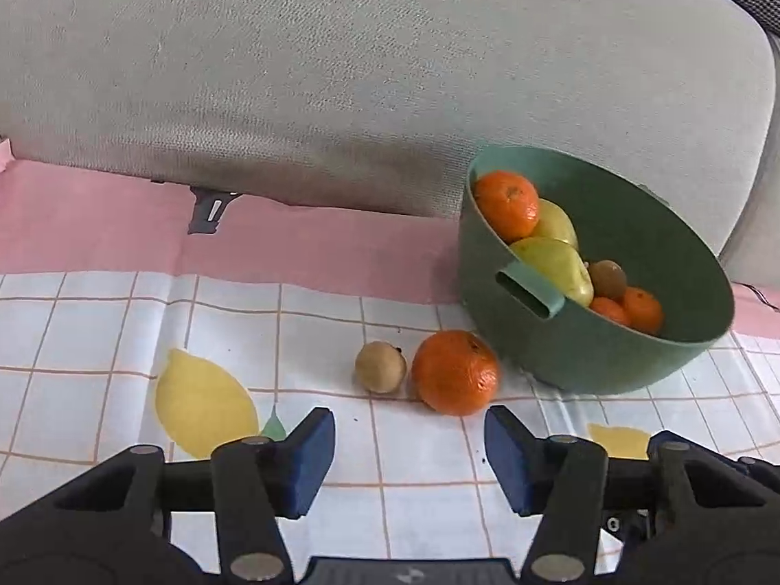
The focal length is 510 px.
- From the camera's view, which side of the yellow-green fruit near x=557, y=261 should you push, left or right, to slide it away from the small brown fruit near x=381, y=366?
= left
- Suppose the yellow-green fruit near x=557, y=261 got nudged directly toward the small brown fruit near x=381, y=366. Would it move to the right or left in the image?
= left
